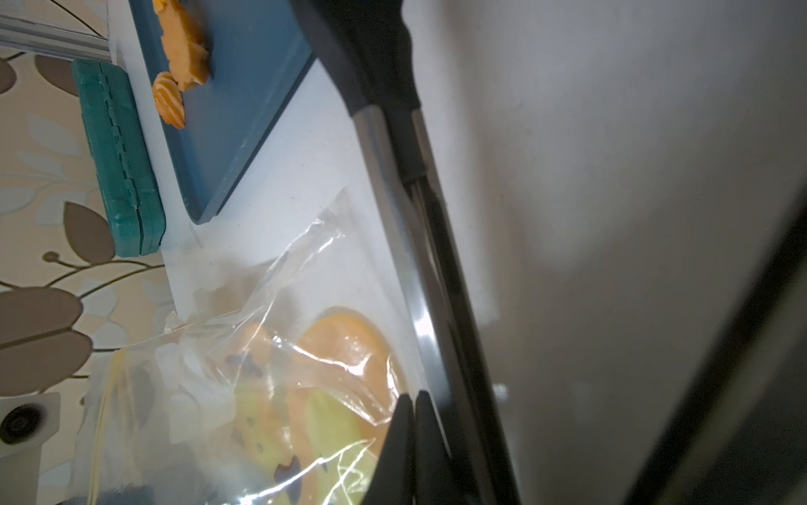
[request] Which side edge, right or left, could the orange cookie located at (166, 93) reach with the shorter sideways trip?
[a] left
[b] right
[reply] a
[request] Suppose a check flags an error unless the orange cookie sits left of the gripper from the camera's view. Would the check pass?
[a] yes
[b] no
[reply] a
